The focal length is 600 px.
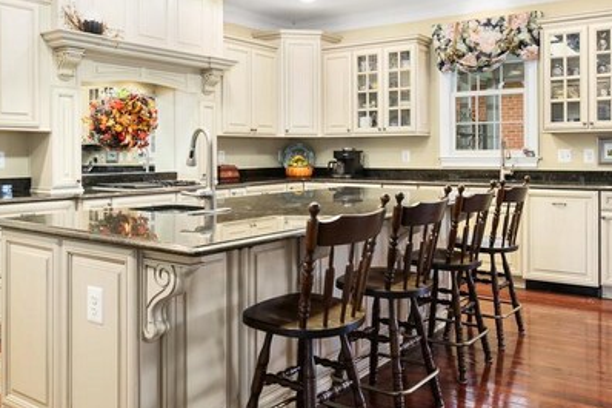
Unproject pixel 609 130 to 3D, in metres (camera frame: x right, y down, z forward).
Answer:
(2.61, -0.63, 4.97)

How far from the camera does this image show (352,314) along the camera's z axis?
223cm

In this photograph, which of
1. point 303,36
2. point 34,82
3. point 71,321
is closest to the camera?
point 71,321

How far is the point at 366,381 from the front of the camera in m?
3.22

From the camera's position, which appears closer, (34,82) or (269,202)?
(269,202)

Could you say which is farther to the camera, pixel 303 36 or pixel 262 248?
pixel 303 36

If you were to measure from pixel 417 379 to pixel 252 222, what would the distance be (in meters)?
1.41

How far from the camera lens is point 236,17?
643 centimetres

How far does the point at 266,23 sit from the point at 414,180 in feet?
8.45

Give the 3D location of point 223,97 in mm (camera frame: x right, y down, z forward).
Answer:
(-828, -1077, 5992)

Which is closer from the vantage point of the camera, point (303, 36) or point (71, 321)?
point (71, 321)

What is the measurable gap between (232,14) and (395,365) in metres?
4.82

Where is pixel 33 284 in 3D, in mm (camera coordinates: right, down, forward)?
(-1102, 318, 2502)

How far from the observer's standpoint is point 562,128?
5203 millimetres

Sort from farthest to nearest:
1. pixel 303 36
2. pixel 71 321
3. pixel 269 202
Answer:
pixel 303 36, pixel 269 202, pixel 71 321

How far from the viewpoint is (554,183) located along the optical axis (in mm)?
5052

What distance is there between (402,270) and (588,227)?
261cm

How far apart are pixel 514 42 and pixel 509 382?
3.48 m

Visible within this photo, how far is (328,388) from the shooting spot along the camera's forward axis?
119 inches

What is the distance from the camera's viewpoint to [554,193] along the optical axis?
4.99 m

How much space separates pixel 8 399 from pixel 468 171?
4.60 metres

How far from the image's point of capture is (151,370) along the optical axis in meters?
2.19

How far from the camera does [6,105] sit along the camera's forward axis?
4248mm
